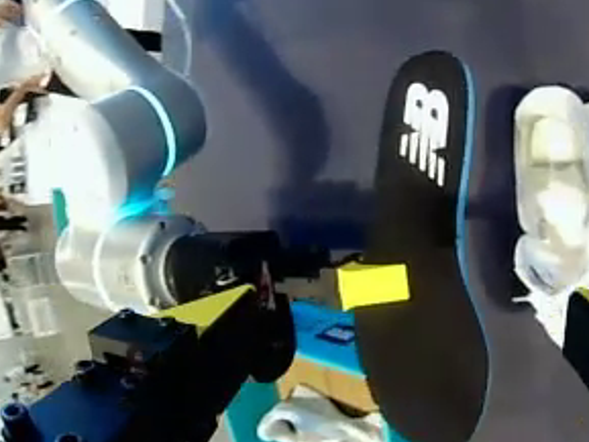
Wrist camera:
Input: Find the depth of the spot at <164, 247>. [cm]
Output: 34.5 cm.
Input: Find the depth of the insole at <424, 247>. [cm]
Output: 23.9 cm.
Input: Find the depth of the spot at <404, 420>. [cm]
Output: 26.8 cm.
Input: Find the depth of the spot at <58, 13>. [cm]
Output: 40.8 cm.
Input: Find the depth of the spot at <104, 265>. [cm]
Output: 36.9 cm.
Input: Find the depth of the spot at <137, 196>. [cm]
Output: 40.2 cm.
